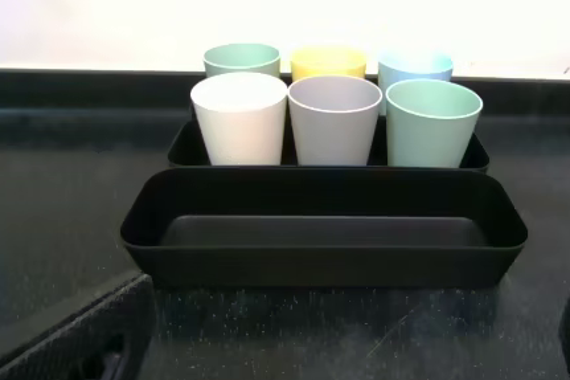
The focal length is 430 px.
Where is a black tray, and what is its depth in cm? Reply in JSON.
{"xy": [318, 258], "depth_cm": 28.0}
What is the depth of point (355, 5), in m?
0.490
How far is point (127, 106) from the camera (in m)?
0.518
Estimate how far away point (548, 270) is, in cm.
32.5
